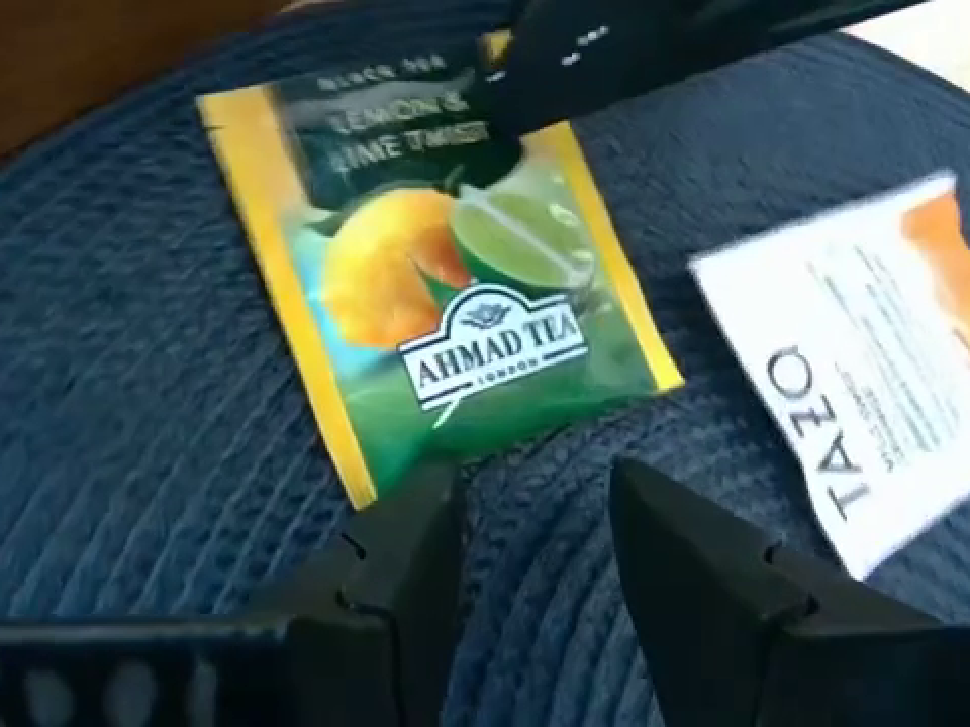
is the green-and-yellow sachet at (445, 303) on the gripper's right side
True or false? false
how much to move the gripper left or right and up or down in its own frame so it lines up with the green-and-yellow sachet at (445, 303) left by 16 mm, then up by 27 mm
